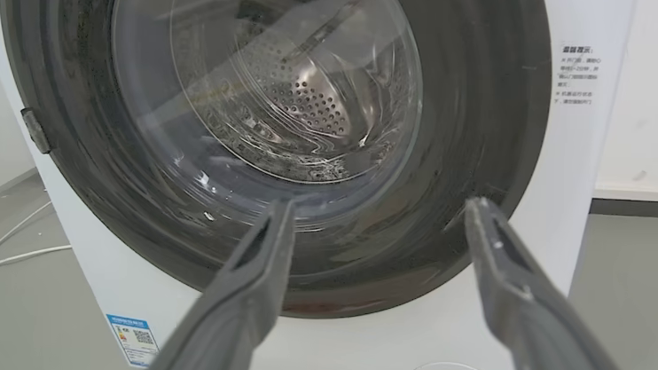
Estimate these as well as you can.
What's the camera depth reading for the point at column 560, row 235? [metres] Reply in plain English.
Seen from the camera, the point at column 560, row 235 lies at a depth of 0.393 m.
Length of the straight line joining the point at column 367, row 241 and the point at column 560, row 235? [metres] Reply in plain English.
In the real scene, the point at column 367, row 241 and the point at column 560, row 235 are separated by 0.185 m, point to point.
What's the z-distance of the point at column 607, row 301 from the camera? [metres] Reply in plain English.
The point at column 607, row 301 appears at a camera distance of 0.759 m.
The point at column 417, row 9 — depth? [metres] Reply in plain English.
The point at column 417, row 9 has a depth from the camera of 0.325 m.
